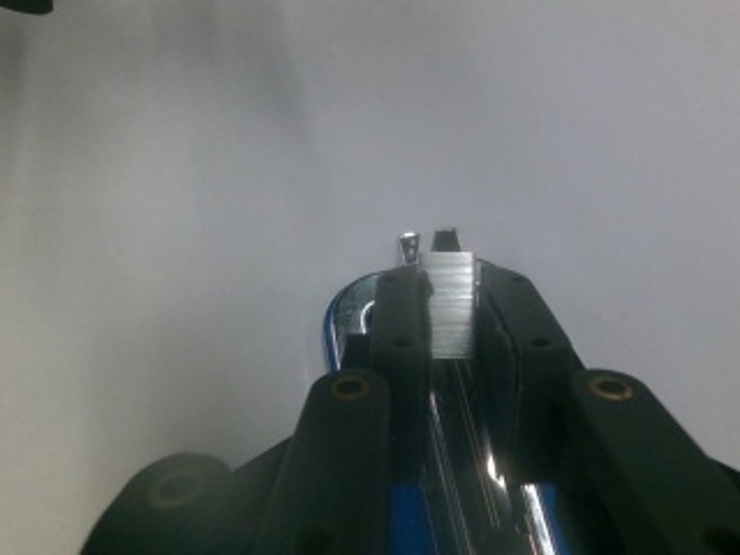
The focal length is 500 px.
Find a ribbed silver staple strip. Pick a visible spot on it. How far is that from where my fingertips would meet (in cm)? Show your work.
Where the fingertips would meet: pixel (443, 306), depth ≈ 11.2 cm
Ribbed silver staple strip: pixel (449, 267), depth ≈ 9.7 cm
Forward = object depth − fingertip depth = 9.7 − 11.2 = -1.5 cm
Right of the fingertips ≈ 0.0 cm
Down from the fingertips ≈ -0.8 cm
Straight-line distance = √(forward² + right² + down²) = √((-1.5)² + 0.0² + (-0.8)²) = 1.7 cm
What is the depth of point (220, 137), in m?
0.185
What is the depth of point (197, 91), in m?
0.195
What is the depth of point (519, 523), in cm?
8.2
